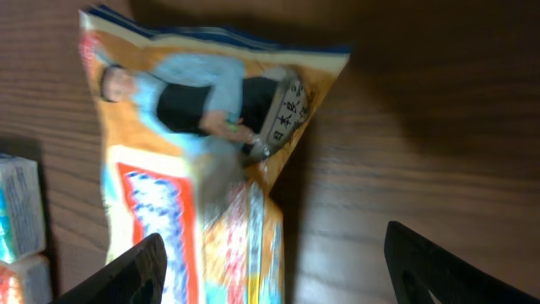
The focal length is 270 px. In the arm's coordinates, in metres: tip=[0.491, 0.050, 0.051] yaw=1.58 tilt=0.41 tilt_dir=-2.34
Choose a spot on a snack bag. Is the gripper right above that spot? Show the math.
Snack bag: pixel (208, 93)
Going straight down, the gripper lands at: (299, 200)
Error right in the picture: about -0.027 m
Error up in the picture: about 0.055 m
Picture right, in the arm's axes = (cos(yaw), sin(yaw)) = (cos(1.58), sin(1.58)) = (-0.009, 1.000)
Picture up, in the arm's axes = (-sin(yaw), cos(yaw)) = (-1.000, -0.009)
Move = error right * picture right + error up * picture up = -0.027 * (-0.009, 1.000) + 0.055 * (-1.000, -0.009) = (-0.055, -0.027) m
Goal = tip + move = (0.491, 0.050) + (-0.055, -0.027) = (0.436, 0.023) m
Distance to move = sqrt((-0.055)^2 + (-0.027)^2) = 0.061 m
Lined up (within 0.02 m)? 0.061 >= 0.02, so no
